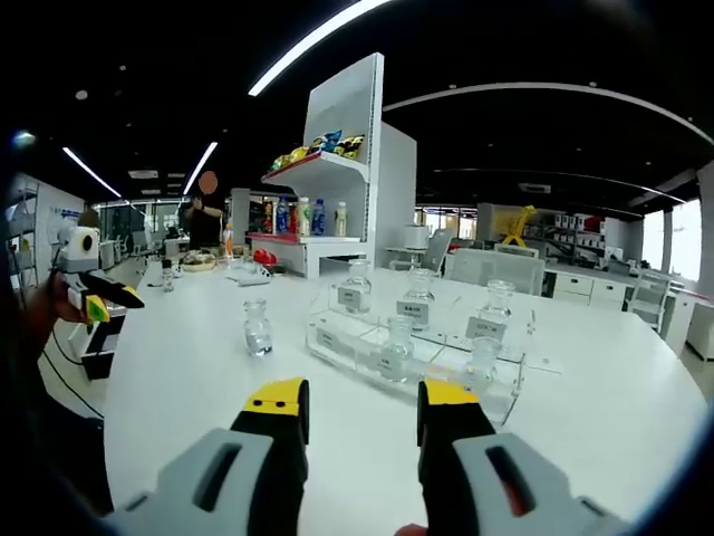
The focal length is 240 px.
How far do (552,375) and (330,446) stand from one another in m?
0.363

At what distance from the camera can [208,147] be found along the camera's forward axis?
3.401 meters

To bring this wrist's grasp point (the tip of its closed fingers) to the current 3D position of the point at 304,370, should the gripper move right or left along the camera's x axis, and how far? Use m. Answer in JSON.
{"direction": "left", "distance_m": 0.105}

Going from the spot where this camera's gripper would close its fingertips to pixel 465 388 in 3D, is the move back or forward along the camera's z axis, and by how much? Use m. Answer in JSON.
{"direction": "forward", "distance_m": 0.101}

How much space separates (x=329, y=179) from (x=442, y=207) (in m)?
4.723

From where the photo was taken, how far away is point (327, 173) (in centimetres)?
112.8

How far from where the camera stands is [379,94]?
1.061 meters

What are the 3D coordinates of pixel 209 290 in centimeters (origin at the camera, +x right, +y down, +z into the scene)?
(-53.1, 7.5, 66.6)

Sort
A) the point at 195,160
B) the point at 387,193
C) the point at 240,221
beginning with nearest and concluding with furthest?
the point at 387,193 → the point at 195,160 → the point at 240,221

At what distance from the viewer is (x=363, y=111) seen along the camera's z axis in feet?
3.561

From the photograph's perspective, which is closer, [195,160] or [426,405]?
[426,405]

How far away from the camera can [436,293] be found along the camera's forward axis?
0.811 metres

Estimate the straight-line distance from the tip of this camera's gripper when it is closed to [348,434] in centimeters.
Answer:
14.7

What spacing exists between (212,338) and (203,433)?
24.8 cm

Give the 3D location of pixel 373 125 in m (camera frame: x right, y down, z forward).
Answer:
(0.038, -0.753, 1.072)

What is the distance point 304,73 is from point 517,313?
306.4 cm

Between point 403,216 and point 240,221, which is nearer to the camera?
point 403,216

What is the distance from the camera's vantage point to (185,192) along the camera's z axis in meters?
5.115

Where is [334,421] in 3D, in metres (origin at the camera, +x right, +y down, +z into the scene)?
(-0.036, 0.173, 0.224)

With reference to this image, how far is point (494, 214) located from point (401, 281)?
5.347 meters

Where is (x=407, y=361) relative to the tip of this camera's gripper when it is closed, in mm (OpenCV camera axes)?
(42, 63, 153)

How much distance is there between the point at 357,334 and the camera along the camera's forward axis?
0.355m

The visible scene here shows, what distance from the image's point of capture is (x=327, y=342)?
0.359 m

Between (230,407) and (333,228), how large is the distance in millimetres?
1110

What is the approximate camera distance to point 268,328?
0.362 m

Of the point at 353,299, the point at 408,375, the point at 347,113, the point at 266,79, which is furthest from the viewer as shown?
the point at 266,79
